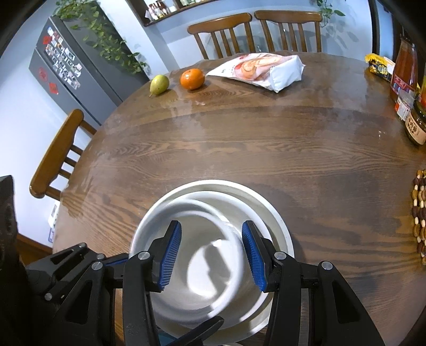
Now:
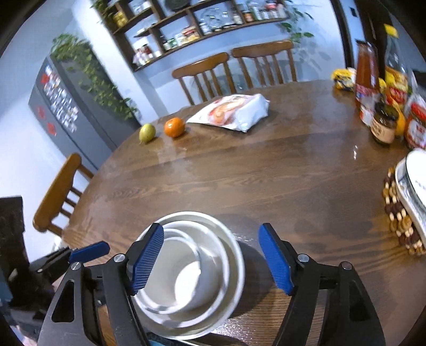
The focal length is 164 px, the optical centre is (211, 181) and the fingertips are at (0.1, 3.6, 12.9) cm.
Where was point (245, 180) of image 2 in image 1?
[278, 146]
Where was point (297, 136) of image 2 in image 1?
[333, 108]
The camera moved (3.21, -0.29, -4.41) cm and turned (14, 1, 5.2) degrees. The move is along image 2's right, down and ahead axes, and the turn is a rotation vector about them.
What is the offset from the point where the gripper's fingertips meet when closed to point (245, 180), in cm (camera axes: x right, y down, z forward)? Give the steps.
Match in image 1: (278, 146)
Lens distortion: too large to triangulate
Depth ~ 26.0 cm
Right of the camera = (x - centre x) * depth / focal length = (245 - 211) * 26.0 / 164 = 5.4 cm
Down from the camera = (y - centre y) * depth / focal length = (180 - 181) * 26.0 / 164 = -0.2 cm
From the fingertips = (right, down, depth) - fingertips = (5.4, -0.2, 26.0) - (0.1, 3.6, 12.9) = (5.3, -3.8, 13.1) cm
Between the fingers? no
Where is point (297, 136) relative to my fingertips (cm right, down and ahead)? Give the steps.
Match in image 1: (333, 108)
Lens distortion: too large to triangulate
Depth ~ 28.0 cm
Right of the camera ~ 16.7 cm
Down from the camera ~ -8.8 cm
From the fingertips = (right, down, depth) - fingertips = (16.7, -8.8, 28.0) - (0.1, 3.6, 12.9) = (16.6, -12.4, 15.1) cm
Between the fingers? no
